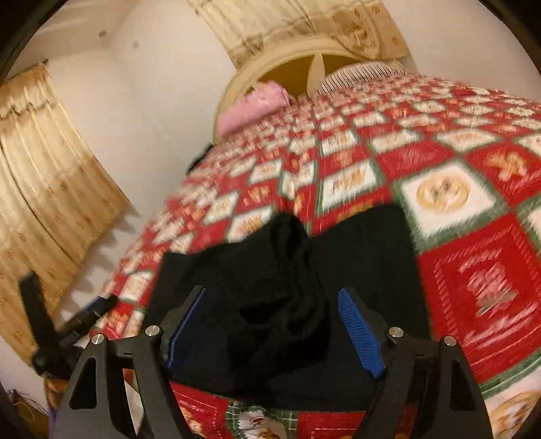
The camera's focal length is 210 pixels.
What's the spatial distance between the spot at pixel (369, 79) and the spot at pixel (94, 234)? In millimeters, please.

2181 mm

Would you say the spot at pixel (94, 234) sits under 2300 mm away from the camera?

yes

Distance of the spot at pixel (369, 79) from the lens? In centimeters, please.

100.2 cm

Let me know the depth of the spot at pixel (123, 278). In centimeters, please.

48.6 cm

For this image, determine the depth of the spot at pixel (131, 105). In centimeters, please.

152.3 cm

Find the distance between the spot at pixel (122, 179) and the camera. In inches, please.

55.9 in

